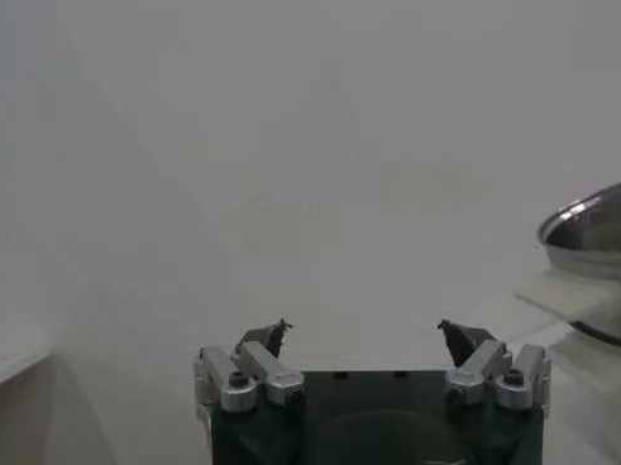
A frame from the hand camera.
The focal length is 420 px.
distance from the point at (318, 340) to the point at (375, 113)? Report lengths in inches. Tell me briefly.
=> Approximately 14.3 inches.
The point at (23, 340) and the point at (569, 314): distance? Report lengths in inches. Tell me briefly.
=> The distance is about 28.9 inches.
Estimate the distance between the camera and the point at (23, 340). Report lengths in inches. Tell me briefly.
=> 26.0 inches, roughly.
How far apart, point to point, are the point at (471, 238) and the point at (610, 19)? Report lengths in inches. Tell me briefly.
=> Around 15.6 inches.
